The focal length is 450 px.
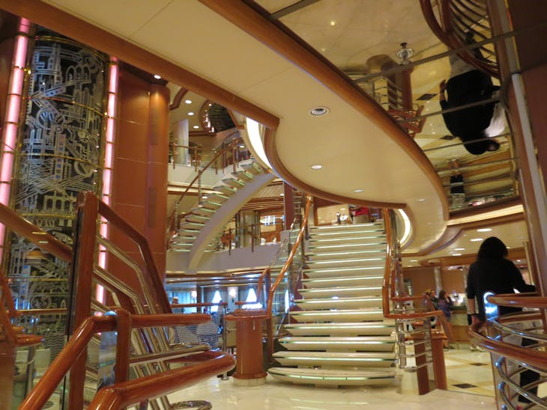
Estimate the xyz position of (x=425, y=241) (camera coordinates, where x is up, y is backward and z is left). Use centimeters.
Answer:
(-95, -1171, -397)

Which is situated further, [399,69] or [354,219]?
[354,219]

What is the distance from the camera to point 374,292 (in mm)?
7250

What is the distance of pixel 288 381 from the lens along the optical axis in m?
5.66

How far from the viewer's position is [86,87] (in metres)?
7.10

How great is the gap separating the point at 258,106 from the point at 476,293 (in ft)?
8.54

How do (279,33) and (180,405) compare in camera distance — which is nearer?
(180,405)

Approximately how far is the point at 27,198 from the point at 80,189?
2.40ft

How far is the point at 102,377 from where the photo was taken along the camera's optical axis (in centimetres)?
127

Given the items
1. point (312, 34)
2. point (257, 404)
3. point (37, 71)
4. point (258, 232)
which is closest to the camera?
point (257, 404)

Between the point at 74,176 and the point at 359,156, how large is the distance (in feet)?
14.2

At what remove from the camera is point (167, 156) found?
896 cm

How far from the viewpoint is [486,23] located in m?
6.02

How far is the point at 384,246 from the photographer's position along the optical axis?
351 inches

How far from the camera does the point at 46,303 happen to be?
6.15m

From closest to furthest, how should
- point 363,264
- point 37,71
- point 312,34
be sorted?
point 312,34
point 37,71
point 363,264

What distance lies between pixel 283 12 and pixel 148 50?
86cm

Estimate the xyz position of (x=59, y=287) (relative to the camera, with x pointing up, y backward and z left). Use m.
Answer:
(-1.15, -6.27, 2.98)

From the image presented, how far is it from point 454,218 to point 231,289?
11.7 meters

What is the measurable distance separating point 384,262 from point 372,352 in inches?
99.4

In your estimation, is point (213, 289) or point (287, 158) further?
point (213, 289)

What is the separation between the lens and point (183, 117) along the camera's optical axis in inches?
759

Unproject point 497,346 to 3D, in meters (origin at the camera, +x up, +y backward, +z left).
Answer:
(-0.54, -1.72, -0.86)
